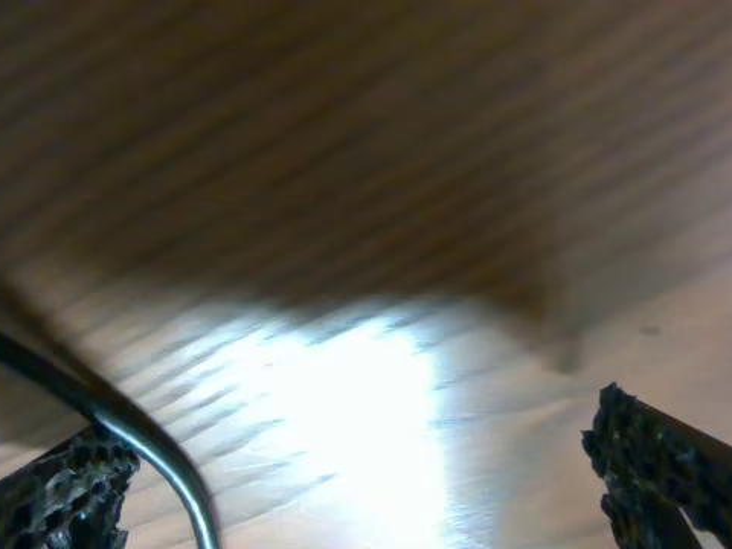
Operator: So how far away from us is the spot at pixel x=296, y=258 in this picture? Measure in mm.
Robot: 86 millimetres
Operator: Of the spot at pixel x=118, y=211 and the spot at pixel x=182, y=485, which sits deeper in the scene?
Robot: the spot at pixel x=182, y=485
Operator: From the viewpoint of this shot, is the spot at pixel x=465, y=240 under 70 millimetres away? (Y/N)
Robot: N
Operator: how far away is the spot at pixel x=125, y=35 from the spot at pixel x=296, y=258
Measure in mm.
Robot: 42 millimetres
Operator: I want to know how far the spot at pixel x=331, y=481 is from the spot at pixel x=465, y=240. Measure in mm.
Robot: 61 millimetres
